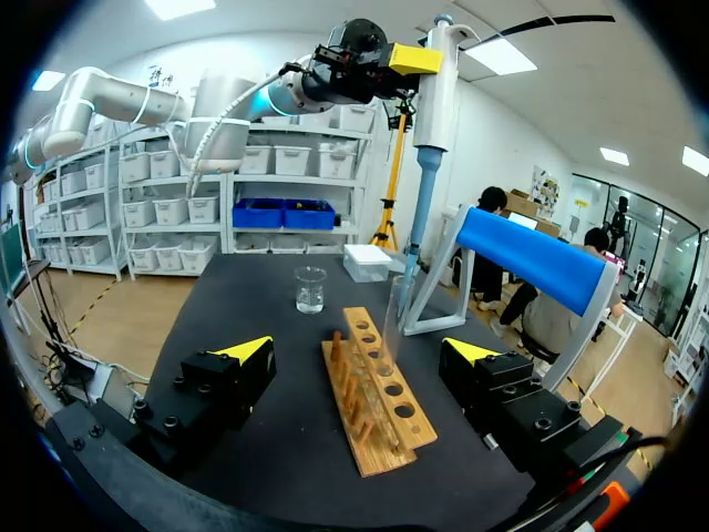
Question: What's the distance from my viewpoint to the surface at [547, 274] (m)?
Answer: Approximately 0.223 m.

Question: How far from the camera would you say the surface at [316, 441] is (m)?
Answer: The camera is 0.220 m from the surface at [316, 441].

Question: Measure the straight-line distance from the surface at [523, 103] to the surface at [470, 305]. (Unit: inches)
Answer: Estimated: 117.0 in.

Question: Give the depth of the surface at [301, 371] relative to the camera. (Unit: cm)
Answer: 33.0 cm.

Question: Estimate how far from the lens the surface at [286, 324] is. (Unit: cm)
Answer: It's roughly 43.3 cm from the lens.

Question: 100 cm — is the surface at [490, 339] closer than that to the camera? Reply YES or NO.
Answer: YES

